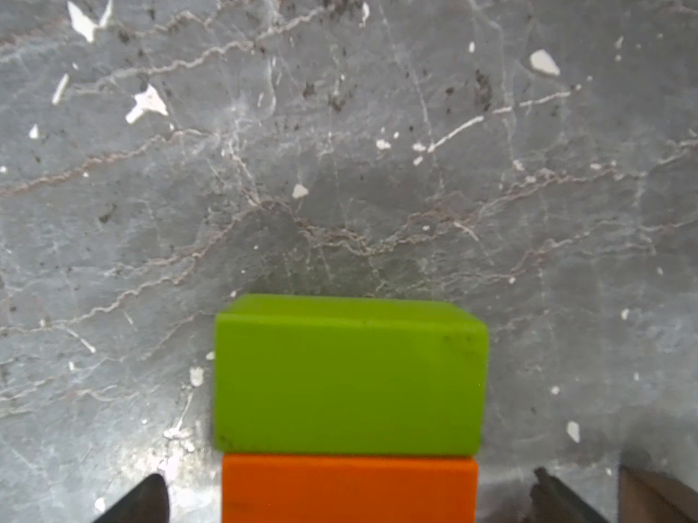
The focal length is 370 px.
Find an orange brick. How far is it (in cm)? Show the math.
Pixel: (348, 515)
Endpoints: (221, 517), (474, 519)
Size in pixels = √((474 - 221)² + (519 - 517)²) = 253 px
True size ≈ 5.8 cm
Distance from the camera = focal length × true size / size in pixels = 370 × 5.8 / 253 = 8.5 cm
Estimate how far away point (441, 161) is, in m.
0.106
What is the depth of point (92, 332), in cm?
10.6
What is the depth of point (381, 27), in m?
0.101
